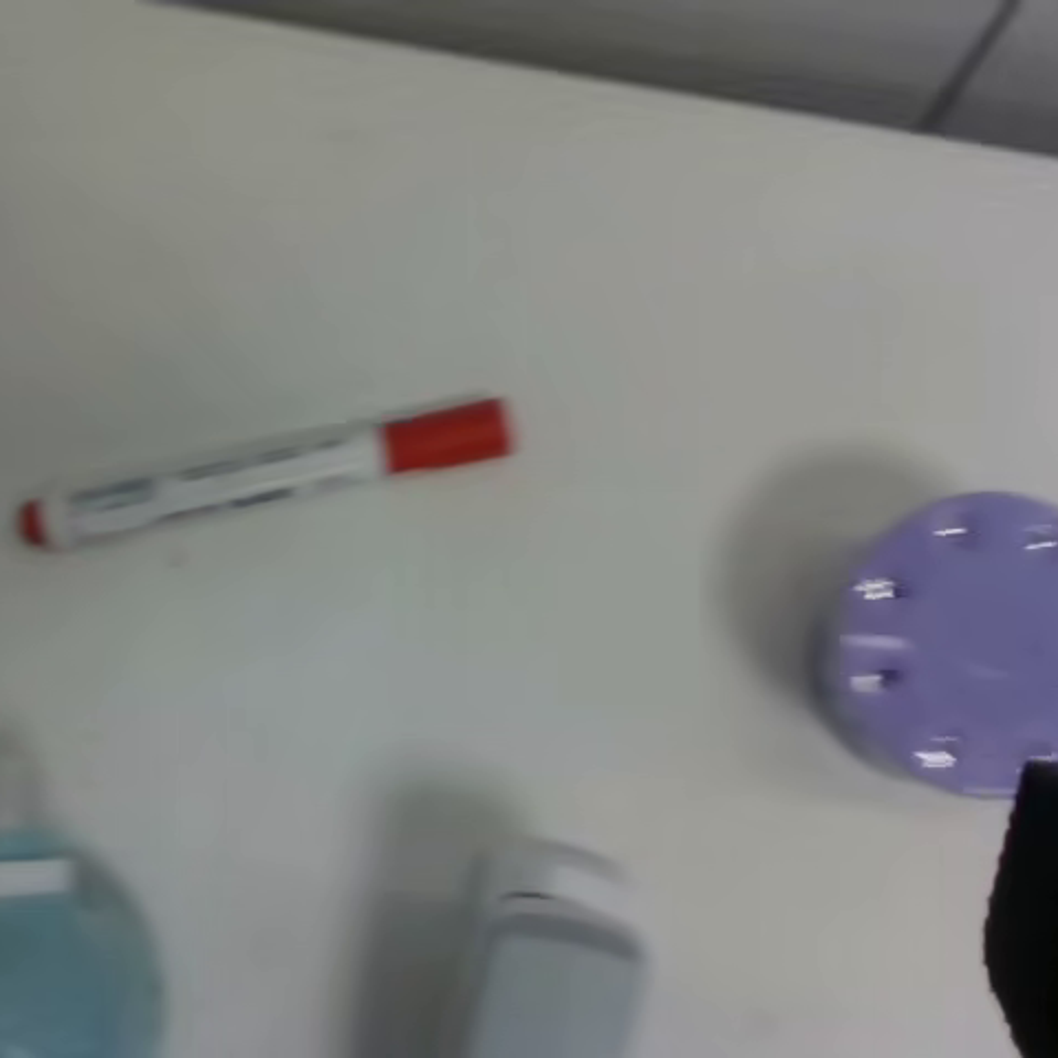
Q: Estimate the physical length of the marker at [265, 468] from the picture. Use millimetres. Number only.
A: 140
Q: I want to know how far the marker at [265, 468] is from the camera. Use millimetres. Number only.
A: 373
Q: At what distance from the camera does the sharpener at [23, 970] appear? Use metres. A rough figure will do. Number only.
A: 0.33
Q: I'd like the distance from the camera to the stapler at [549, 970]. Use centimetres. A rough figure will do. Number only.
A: 29
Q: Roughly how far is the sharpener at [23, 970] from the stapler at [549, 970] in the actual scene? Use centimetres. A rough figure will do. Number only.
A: 13
